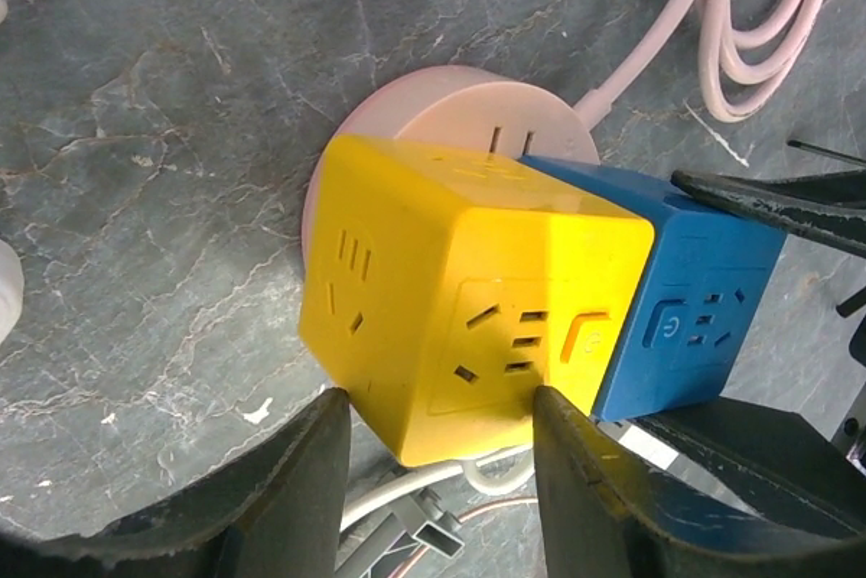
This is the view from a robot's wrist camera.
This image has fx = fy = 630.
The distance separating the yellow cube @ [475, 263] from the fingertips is 4 centimeters.
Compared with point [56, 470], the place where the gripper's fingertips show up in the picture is higher.
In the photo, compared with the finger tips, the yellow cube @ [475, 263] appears higher.
